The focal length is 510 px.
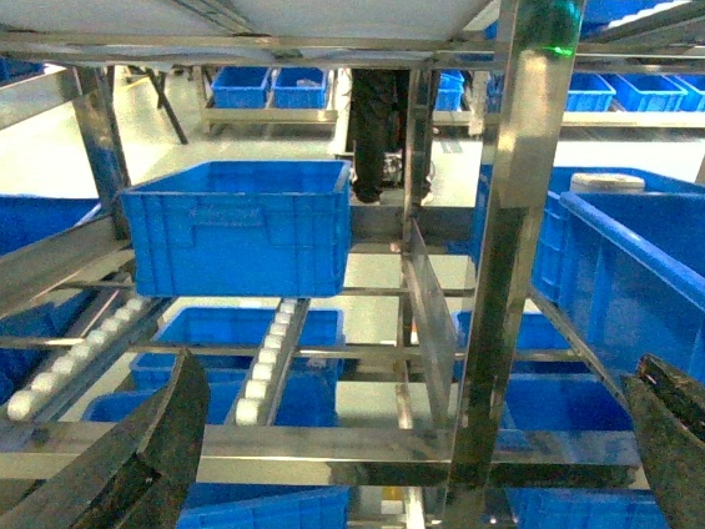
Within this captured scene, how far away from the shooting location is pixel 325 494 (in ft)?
2.31

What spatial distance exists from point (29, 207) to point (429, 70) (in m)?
0.99

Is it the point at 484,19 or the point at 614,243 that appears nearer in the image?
the point at 484,19

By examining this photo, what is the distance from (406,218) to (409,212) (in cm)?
1.6

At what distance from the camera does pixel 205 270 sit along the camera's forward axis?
76.0 cm

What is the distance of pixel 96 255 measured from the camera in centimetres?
104.8

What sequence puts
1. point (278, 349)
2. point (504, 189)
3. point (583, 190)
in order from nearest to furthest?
point (504, 189)
point (278, 349)
point (583, 190)

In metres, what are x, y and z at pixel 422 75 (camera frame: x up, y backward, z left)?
(0.366, -0.968, -0.135)

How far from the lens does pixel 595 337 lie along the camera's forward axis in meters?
0.59

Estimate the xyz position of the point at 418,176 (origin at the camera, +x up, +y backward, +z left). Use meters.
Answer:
(0.186, -1.060, -0.140)

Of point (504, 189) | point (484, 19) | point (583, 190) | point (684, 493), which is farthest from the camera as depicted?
point (583, 190)

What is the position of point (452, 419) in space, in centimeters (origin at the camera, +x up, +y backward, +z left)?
(-13.7, -44.0, -8.8)

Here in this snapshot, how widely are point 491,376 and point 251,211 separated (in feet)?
1.45

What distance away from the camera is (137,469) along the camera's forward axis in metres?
0.08

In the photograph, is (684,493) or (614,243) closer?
(684,493)

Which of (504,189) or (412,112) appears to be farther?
(412,112)

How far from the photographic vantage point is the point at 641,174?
102.8 cm

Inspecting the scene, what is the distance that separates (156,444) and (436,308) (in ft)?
2.13

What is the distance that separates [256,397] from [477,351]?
270mm

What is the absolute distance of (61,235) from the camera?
3.132 ft

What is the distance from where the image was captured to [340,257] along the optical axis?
0.79 metres

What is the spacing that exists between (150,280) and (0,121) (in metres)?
0.35

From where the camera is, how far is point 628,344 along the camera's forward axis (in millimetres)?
509
